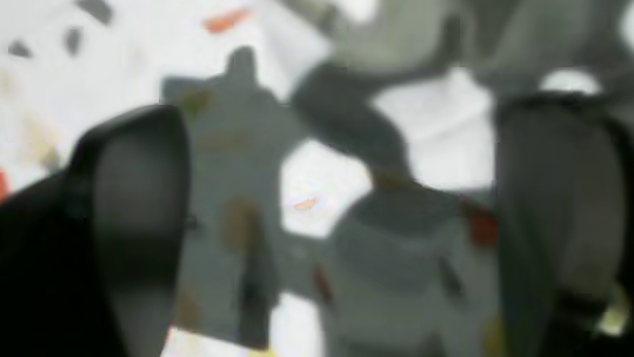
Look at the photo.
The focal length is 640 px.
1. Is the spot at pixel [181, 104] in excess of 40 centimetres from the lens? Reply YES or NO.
NO.
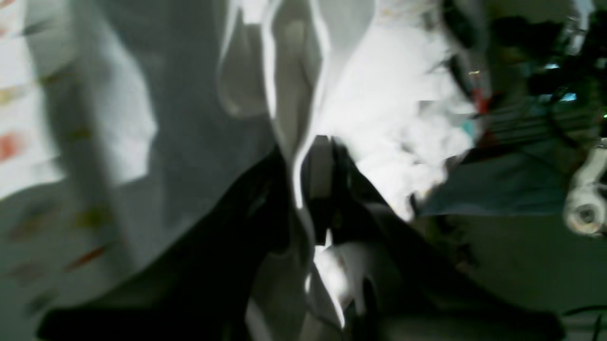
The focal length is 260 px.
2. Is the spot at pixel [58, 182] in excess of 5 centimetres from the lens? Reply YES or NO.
YES.
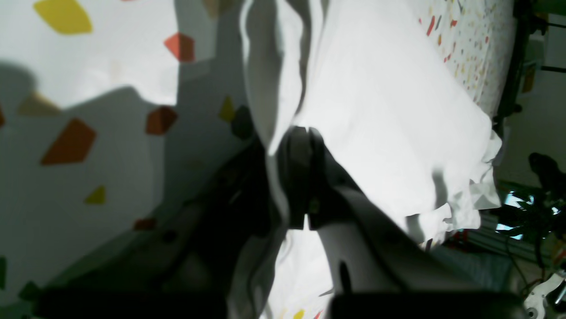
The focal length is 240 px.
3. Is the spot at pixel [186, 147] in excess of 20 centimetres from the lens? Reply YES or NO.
NO.
